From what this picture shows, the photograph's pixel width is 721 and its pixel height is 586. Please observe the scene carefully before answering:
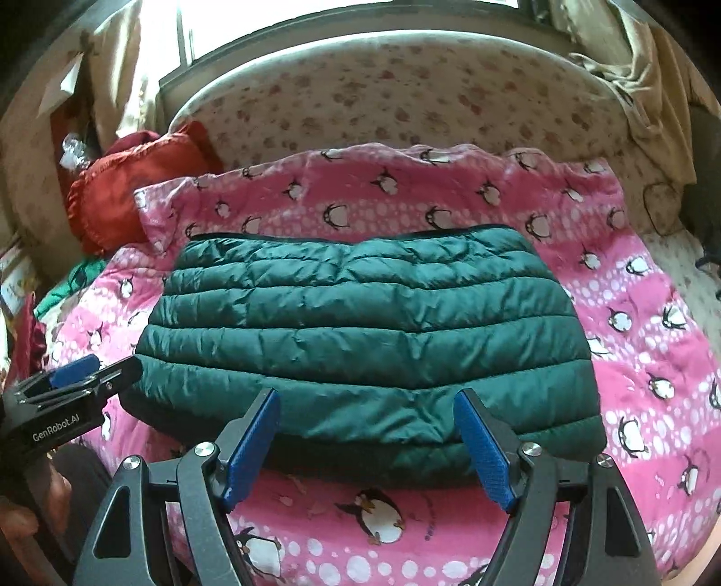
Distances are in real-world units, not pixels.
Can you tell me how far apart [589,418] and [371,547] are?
0.186 metres

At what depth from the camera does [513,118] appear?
0.391 metres

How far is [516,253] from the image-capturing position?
0.812 ft

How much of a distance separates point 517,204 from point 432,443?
452 mm

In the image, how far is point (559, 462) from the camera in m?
0.063

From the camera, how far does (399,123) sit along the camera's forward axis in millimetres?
443

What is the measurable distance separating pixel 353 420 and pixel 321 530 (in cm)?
10.3

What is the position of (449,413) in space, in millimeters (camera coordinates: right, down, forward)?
(58, 63, 174)

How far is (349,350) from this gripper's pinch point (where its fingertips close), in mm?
68

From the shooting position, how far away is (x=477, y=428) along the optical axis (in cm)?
9.2

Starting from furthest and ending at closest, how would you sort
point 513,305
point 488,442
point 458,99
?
point 458,99 → point 513,305 → point 488,442

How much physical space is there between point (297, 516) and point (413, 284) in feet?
0.726

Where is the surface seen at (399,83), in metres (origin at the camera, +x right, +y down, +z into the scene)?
(0.074, -0.478, 0.408)

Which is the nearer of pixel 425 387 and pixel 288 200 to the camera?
pixel 425 387

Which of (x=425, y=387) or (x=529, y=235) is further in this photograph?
(x=529, y=235)

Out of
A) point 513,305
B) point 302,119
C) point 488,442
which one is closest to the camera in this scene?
point 488,442

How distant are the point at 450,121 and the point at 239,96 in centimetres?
51.4

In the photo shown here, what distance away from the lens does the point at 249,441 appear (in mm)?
82

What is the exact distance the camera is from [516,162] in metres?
0.402

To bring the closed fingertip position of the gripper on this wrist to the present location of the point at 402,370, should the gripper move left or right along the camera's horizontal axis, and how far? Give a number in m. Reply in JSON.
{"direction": "right", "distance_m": 0.026}

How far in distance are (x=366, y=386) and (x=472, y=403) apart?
93mm

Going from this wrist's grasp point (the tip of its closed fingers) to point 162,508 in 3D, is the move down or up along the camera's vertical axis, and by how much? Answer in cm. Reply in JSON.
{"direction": "down", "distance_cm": 2.6}

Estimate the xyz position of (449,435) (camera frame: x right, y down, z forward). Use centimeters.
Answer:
(5.6, 7.5, 16.4)

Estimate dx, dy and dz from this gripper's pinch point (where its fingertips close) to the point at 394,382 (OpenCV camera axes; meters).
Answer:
(0.020, 0.007, 0.061)

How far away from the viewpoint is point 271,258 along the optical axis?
0.276 m

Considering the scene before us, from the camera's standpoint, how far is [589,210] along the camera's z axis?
14.30 inches

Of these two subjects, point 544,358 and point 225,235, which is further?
point 225,235
